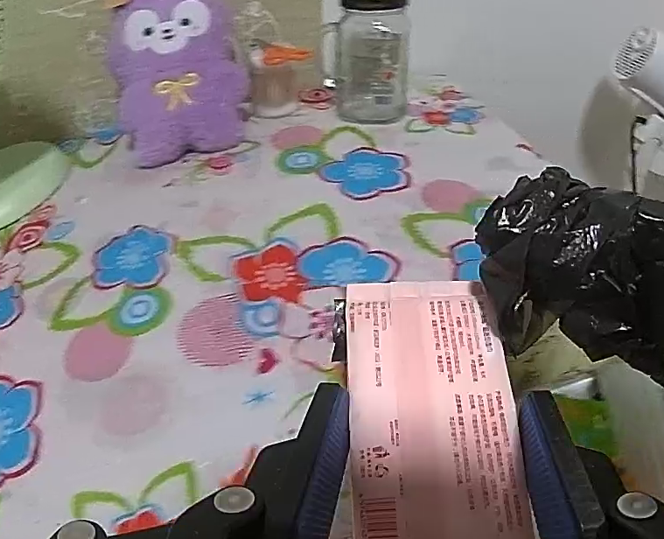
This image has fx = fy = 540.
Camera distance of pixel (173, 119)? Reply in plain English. The distance between the camera and pixel (173, 119) comes out to 0.514 m.
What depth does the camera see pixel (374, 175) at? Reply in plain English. Looking through the camera, pixel (374, 175) is about 0.488 m away.
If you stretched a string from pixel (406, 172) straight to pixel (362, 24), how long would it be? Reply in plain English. Measured in 3D, the distance from pixel (406, 172) to pixel (362, 24) is 0.167 m.
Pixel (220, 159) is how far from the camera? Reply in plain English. From where the picture was taken, pixel (220, 159) is about 0.537 m away.
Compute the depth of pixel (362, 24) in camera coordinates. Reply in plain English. Seen from the camera, pixel (362, 24) lies at a depth of 0.510 m.
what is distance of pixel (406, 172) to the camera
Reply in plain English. The distance between the camera and pixel (406, 172) comes out to 0.488 m.
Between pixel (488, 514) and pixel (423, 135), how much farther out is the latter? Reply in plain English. Relative to the camera, pixel (423, 135) is deeper than pixel (488, 514) by 0.443 m.
